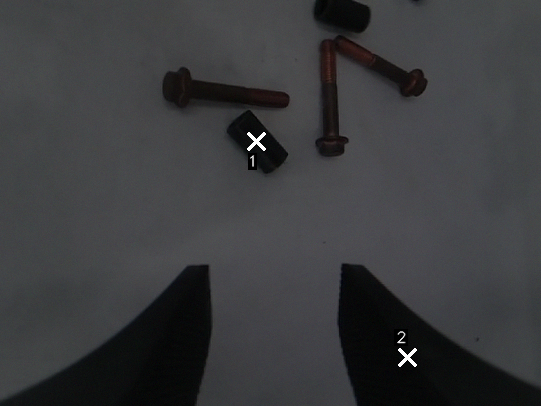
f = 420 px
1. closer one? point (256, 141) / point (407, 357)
Point (407, 357).
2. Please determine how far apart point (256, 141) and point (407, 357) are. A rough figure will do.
0.16 metres.
